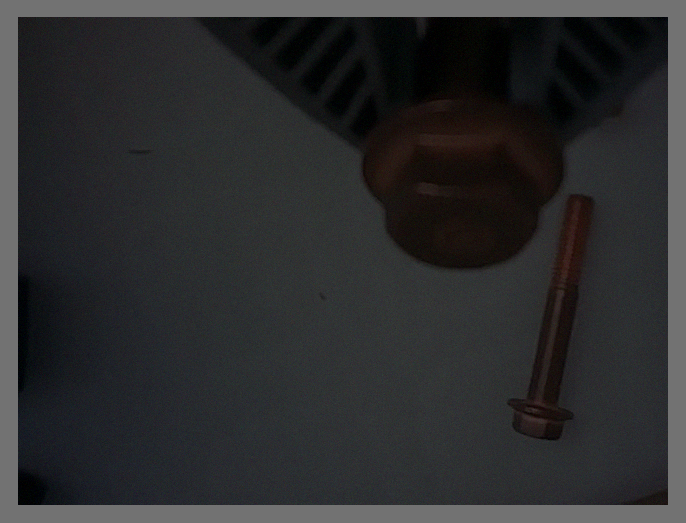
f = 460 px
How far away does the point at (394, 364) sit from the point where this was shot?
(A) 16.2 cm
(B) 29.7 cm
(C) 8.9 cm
B
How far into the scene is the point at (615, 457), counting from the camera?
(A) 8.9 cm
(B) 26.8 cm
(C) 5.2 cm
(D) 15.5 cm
B
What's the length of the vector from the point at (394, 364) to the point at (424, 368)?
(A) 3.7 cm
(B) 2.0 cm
B
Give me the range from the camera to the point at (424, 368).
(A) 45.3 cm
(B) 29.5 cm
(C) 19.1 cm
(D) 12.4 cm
B
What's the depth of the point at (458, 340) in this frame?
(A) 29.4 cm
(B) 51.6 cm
A
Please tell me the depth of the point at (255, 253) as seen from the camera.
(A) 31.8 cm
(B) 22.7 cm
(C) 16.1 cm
A
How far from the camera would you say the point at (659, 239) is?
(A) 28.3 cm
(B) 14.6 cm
A
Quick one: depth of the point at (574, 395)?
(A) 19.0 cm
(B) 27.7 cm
B
